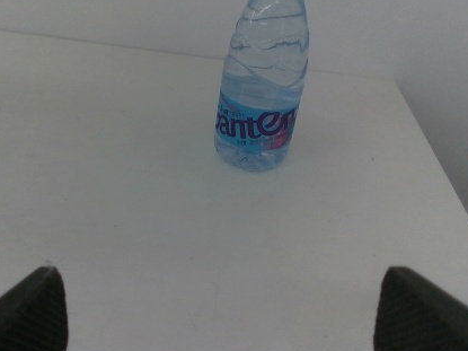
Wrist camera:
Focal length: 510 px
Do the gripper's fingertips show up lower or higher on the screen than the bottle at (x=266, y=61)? lower
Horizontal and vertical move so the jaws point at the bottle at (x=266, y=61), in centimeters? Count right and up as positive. [4.7, 1.8]
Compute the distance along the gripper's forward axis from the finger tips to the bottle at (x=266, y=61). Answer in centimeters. 28.8
